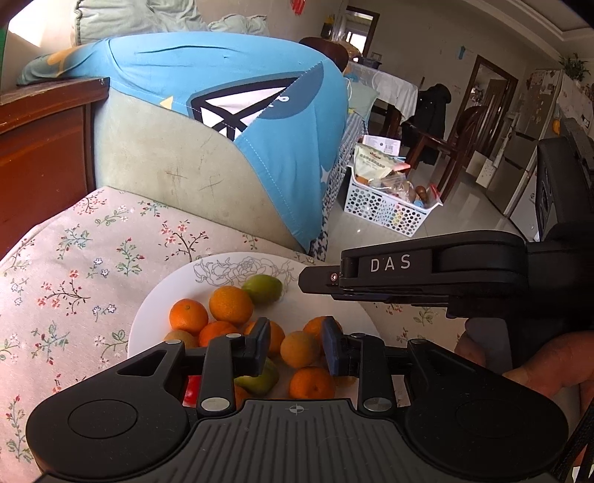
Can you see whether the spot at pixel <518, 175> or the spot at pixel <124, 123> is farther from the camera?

spot at pixel <518, 175>

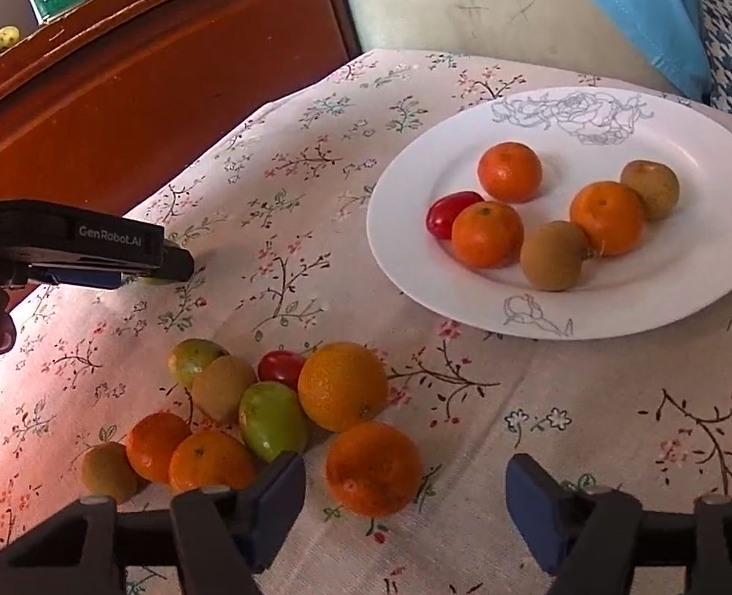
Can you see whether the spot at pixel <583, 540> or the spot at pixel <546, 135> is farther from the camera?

spot at pixel <546, 135>

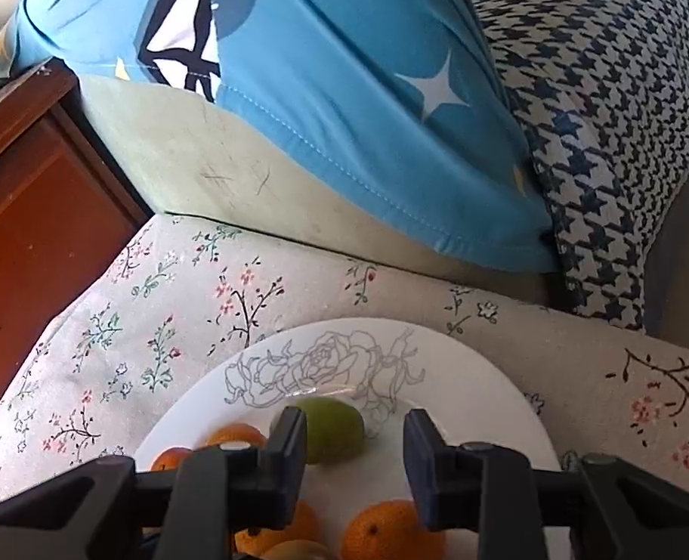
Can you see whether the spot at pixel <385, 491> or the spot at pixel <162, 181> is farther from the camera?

spot at pixel <162, 181>

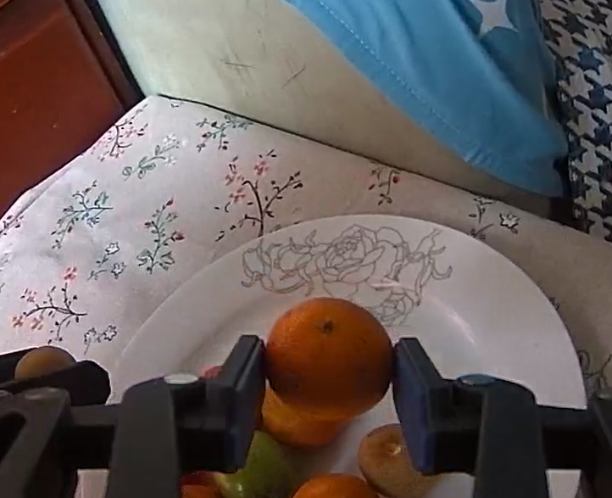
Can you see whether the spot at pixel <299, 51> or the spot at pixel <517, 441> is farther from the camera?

spot at pixel <299, 51>

